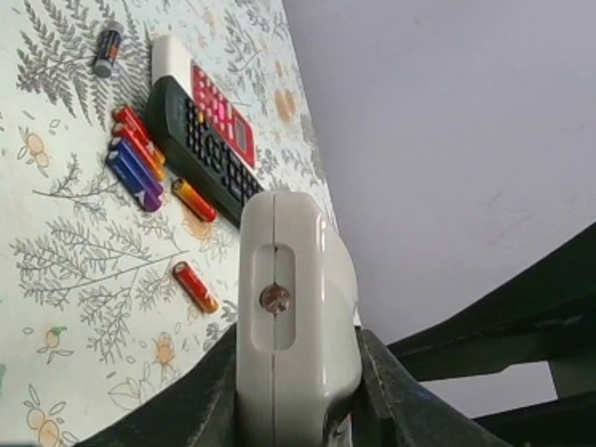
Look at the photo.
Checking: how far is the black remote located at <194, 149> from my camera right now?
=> 15.9 inches.
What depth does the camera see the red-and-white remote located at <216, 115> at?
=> 18.5 inches.
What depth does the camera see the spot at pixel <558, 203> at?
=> 29.9 inches.
